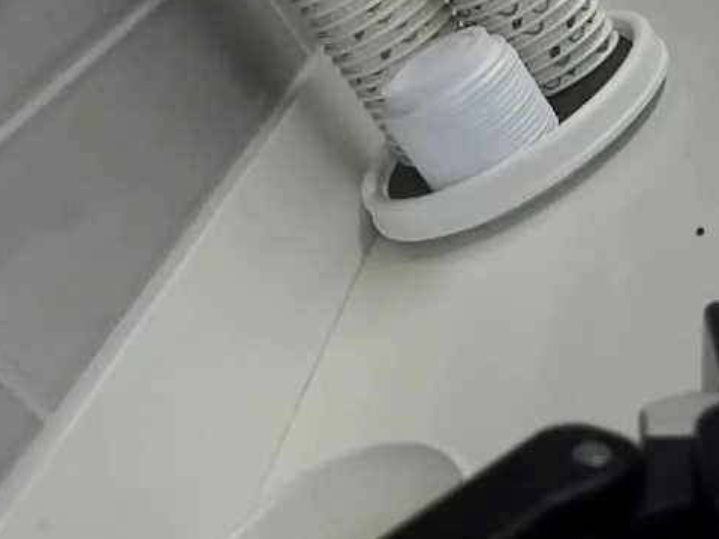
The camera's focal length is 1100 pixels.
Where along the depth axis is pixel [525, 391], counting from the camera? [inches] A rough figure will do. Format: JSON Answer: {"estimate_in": 20}
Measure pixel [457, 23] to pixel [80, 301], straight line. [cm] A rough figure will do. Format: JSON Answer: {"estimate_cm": 34}
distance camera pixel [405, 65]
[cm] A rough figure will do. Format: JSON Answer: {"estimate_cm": 72}
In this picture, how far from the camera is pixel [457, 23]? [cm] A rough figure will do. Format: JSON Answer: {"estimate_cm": 77}
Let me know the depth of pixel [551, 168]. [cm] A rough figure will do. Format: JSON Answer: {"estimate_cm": 66}
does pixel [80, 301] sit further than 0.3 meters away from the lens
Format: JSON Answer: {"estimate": true}
